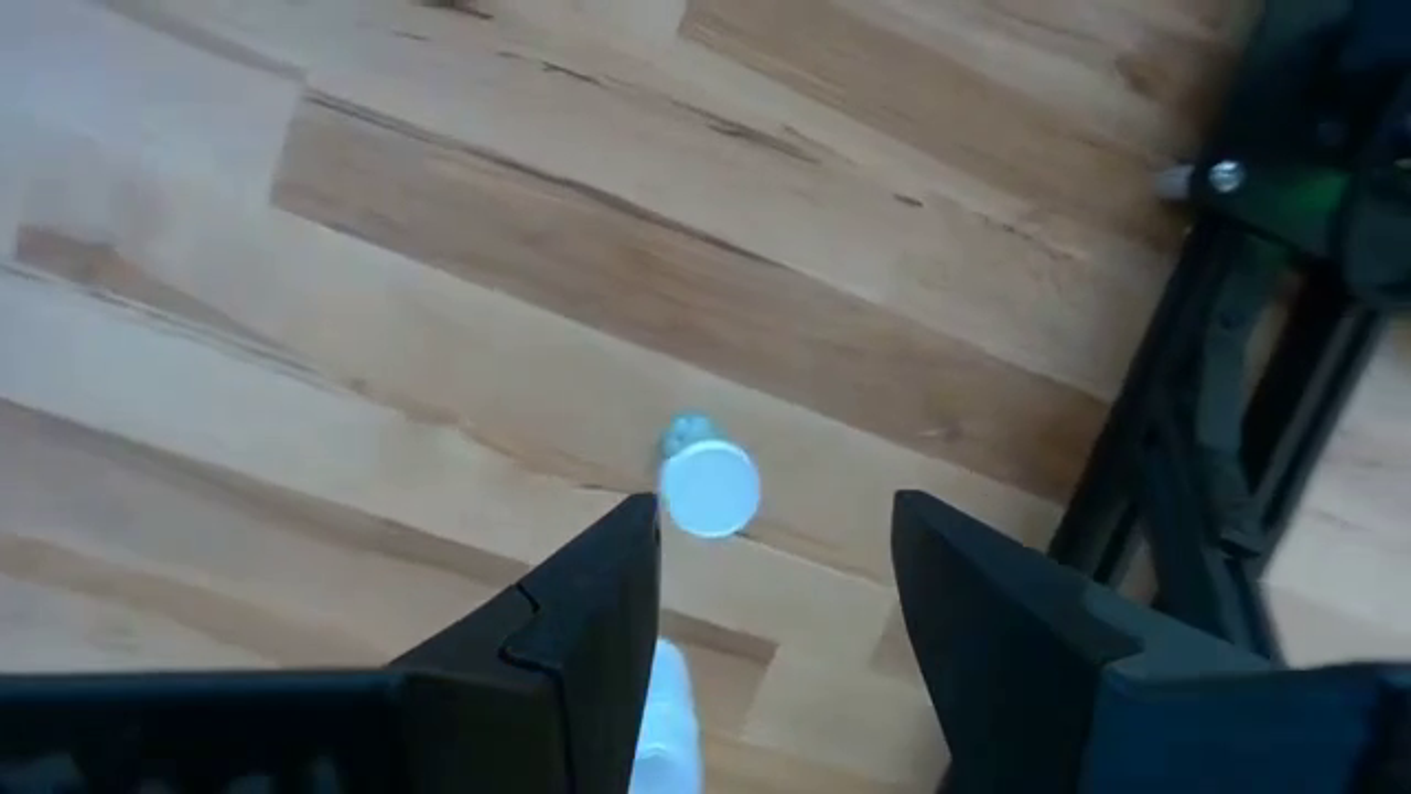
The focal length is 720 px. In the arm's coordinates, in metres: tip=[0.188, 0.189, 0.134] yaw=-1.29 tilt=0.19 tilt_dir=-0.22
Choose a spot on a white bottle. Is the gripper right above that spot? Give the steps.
White bottle: at (660, 724)
Spot straight below the gripper: (713, 368)
Error right in the image ≈ -0.020 m
Error up in the image ≈ -0.099 m
Image right, in the arm's axes = (cos(yaw), sin(yaw)) = (cos(-1.29), sin(-1.29)) = (0.277, -0.961)
Image up, in the arm's axes = (-sin(yaw), cos(yaw)) = (0.961, 0.277)
Move = error right × image right + error up × image up = -0.020 × (0.277, -0.961) + (-0.099) × (0.961, 0.277) = (-0.101, -0.008) m
Target = tip + move = (0.188, 0.189) + (-0.101, -0.008) = (0.087, 0.181) m
Distance to move = √((-0.101)² + (-0.008)²) = 0.101 m
Lined up (within 0.02 m)? 0.101 ≥ 0.02, so no
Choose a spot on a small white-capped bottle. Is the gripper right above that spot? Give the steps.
Small white-capped bottle: at (706, 486)
Spot straight below the gripper: (713, 368)
Error right in the image ≈ -0.007 m
Error up in the image ≈ -0.023 m
Image right, in the arm's axes = (cos(yaw), sin(yaw)) = (cos(-1.29), sin(-1.29)) = (0.277, -0.961)
Image up, in the arm's axes = (-sin(yaw), cos(yaw)) = (0.961, 0.277)
Move = error right × image right + error up × image up = -0.007 × (0.277, -0.961) + (-0.023) × (0.961, 0.277) = (-0.024, 0.000) m
Target = tip + move = (0.188, 0.189) + (-0.024, 0.000) = (0.164, 0.189) m
Distance to move = √((-0.024)² + 0.000²) = 0.024 m
Lined up (within 0.02 m)? 0.024 ≥ 0.02, so no
